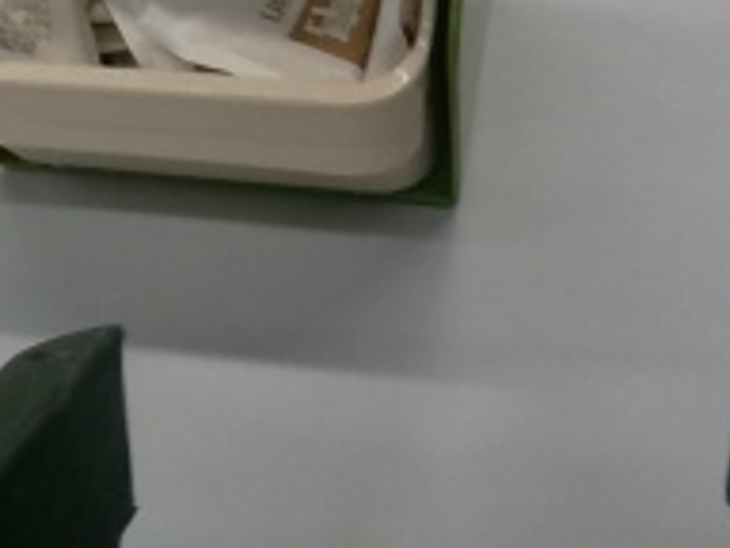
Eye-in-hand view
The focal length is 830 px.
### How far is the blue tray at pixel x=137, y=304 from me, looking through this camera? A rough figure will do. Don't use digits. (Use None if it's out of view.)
None

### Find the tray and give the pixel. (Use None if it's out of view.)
x=169, y=112

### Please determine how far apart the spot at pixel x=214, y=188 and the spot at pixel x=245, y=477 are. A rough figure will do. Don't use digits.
Ten centimetres

